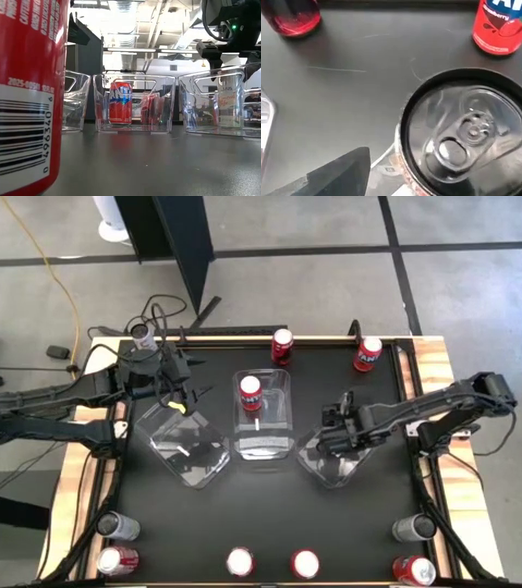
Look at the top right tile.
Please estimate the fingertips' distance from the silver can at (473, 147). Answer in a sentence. It's 3.2 cm.
